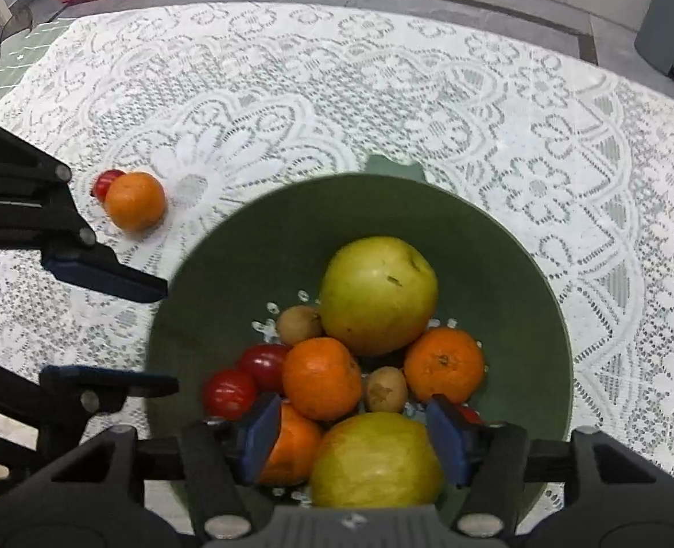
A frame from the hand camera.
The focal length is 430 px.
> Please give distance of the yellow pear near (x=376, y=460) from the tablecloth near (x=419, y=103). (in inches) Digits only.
12.0
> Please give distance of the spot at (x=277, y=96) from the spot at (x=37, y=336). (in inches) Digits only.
11.8
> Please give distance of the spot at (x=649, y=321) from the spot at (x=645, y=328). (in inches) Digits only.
0.3
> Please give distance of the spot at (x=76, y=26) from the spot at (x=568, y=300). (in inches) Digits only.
31.4
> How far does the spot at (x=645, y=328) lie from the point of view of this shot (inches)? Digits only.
9.9
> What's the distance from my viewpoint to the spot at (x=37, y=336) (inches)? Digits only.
11.3
